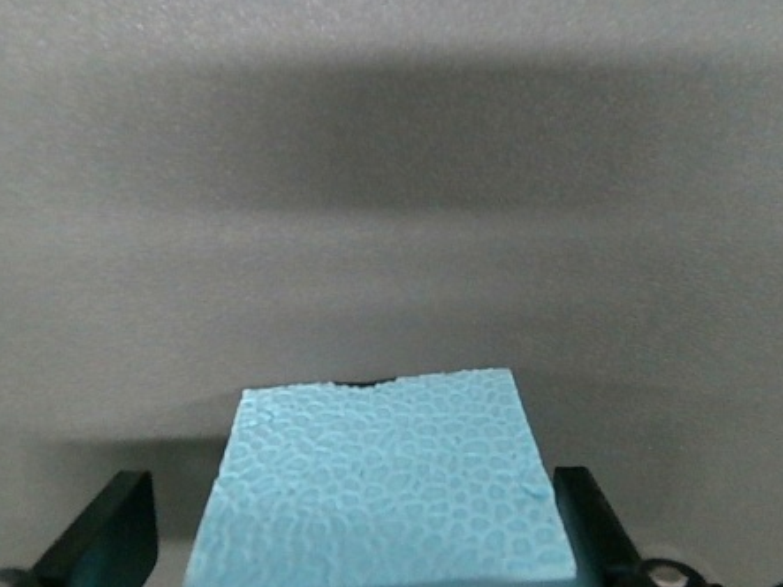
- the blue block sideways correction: 7 mm right
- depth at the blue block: 110 mm
